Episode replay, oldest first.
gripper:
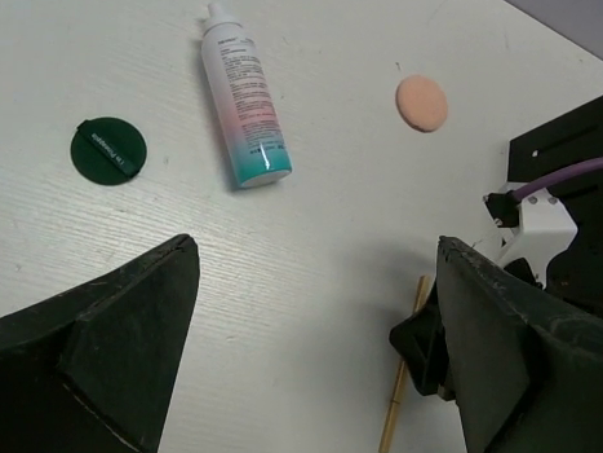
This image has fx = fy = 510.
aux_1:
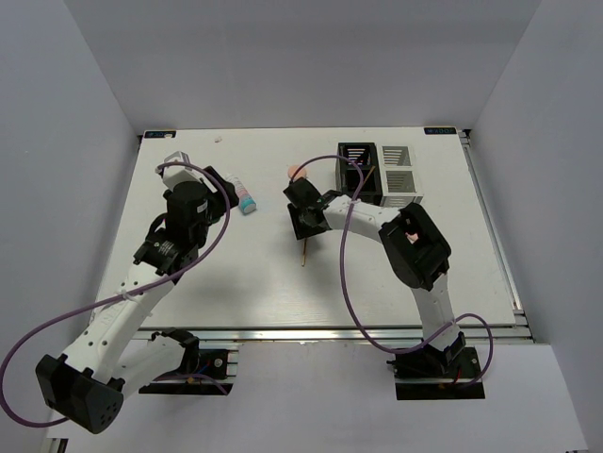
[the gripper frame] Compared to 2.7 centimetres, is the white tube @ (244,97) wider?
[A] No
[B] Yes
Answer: [B]
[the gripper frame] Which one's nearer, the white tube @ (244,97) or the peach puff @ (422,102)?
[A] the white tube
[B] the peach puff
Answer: [A]
